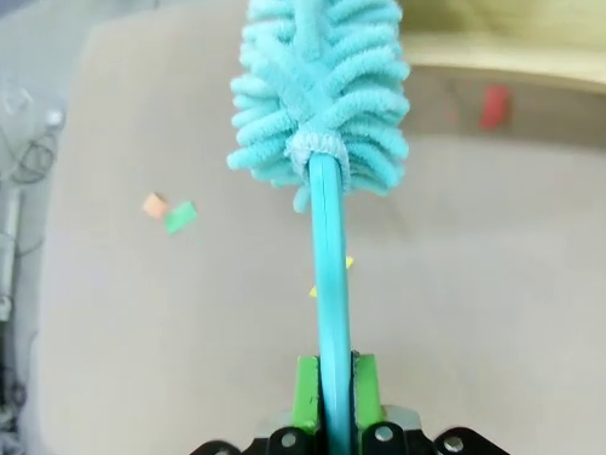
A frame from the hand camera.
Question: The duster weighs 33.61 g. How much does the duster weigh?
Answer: The duster weighs 33.61 g.

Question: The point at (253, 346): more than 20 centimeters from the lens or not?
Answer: Yep

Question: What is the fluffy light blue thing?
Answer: It is the head of a duster.

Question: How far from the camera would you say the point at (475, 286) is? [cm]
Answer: 36.7

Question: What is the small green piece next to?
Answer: It is next to a small orange piece.

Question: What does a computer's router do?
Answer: It passes data between networks, such as a home network and the internet.

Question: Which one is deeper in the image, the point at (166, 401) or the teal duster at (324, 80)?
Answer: point at (166, 401)

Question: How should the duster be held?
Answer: Firmly by its handle

